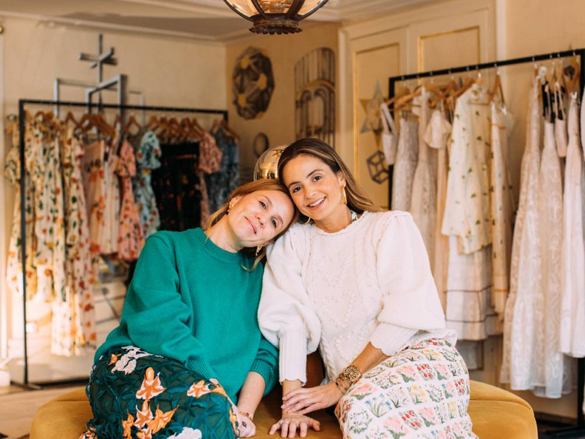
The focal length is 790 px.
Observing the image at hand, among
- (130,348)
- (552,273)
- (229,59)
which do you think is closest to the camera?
(130,348)

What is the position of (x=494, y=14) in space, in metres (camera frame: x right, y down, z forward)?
(1.14, -1.15, 4.42)

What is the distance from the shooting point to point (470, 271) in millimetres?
4238

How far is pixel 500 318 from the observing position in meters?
4.18

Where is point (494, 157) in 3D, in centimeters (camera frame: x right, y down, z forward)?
(105, -32, 408)

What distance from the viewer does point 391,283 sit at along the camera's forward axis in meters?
2.36

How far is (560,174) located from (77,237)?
3123mm

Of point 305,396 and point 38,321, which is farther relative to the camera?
point 38,321

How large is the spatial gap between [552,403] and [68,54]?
4.05 meters

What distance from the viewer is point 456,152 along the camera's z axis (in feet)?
13.7

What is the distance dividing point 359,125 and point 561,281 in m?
1.95

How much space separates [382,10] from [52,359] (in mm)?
3323

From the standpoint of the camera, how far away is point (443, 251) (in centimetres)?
434

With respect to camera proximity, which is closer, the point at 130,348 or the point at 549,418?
the point at 130,348

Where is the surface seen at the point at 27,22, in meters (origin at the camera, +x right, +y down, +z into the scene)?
(-1.87, -1.39, 5.55)

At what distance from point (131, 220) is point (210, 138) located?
0.87m

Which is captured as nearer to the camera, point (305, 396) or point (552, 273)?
point (305, 396)

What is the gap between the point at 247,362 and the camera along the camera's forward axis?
236cm

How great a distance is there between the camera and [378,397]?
6.60 ft

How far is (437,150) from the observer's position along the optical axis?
4.48 meters

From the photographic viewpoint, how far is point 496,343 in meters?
4.43

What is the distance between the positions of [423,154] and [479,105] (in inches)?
16.6

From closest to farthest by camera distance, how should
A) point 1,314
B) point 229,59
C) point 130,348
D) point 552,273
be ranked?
point 130,348, point 552,273, point 1,314, point 229,59
